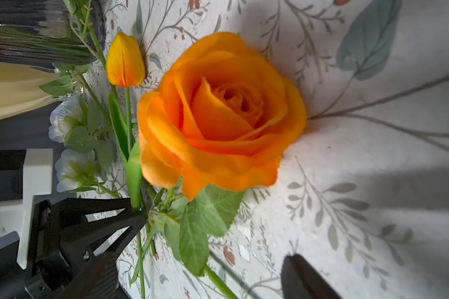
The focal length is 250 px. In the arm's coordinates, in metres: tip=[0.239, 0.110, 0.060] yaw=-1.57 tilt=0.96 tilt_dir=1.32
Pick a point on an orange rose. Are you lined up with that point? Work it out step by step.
Orange rose: at (221, 114)
Spot straight below the gripper: (292, 213)
Offset right in the picture: about -0.008 m
Offset up in the picture: about 0.052 m
Picture right, in the arm's axes = (cos(yaw), sin(yaw)) = (cos(-1.57), sin(-1.57)) = (0.001, -1.000)
Picture up, in the arm's axes = (-sin(yaw), cos(yaw)) = (1.000, 0.001)
Move = offset right * picture right + offset up * picture up = -0.008 * (0.001, -1.000) + 0.052 * (1.000, 0.001) = (0.052, 0.008) m
Target = tip + move = (0.239, 0.110) + (0.052, 0.008) = (0.291, 0.118) m
Distance to move = sqrt(0.052^2 + 0.008^2) = 0.053 m
Lined up (within 0.02 m)? 0.053 >= 0.02, so no
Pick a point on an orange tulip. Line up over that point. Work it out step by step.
Orange tulip: at (125, 65)
Spot straight below the gripper: (292, 213)
Offset right in the picture: about -0.158 m
Offset up in the picture: about 0.063 m
Picture right, in the arm's axes = (cos(yaw), sin(yaw)) = (cos(-1.57), sin(-1.57)) = (0.001, -1.000)
Picture up, in the arm's axes = (-sin(yaw), cos(yaw)) = (1.000, 0.001)
Move = offset right * picture right + offset up * picture up = -0.158 * (0.001, -1.000) + 0.063 * (1.000, 0.001) = (0.063, 0.158) m
Target = tip + move = (0.239, 0.110) + (0.063, 0.158) = (0.302, 0.268) m
Distance to move = sqrt(0.063^2 + 0.158^2) = 0.170 m
Already lined up (within 0.02 m)? 0.170 >= 0.02, so no
